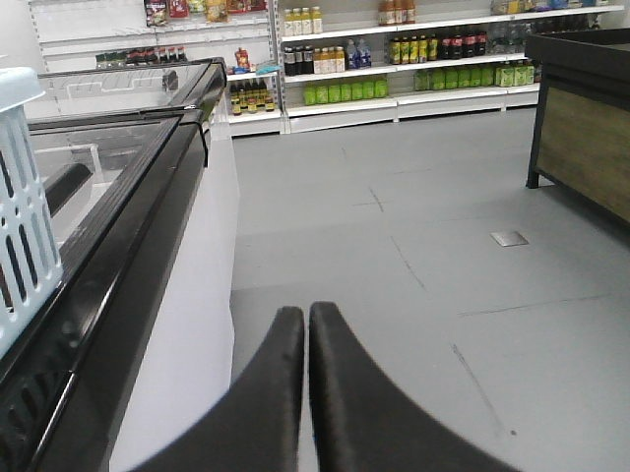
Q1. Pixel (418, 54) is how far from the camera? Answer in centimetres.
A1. That's 386.4 centimetres.

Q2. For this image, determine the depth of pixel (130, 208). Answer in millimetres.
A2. I'd estimate 506 millimetres.

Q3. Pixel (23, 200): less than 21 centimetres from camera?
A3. Nope

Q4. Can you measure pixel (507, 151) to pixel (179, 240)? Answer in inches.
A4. About 112.5 inches apart.

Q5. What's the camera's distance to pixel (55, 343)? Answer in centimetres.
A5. Looks like 30.9 centimetres.

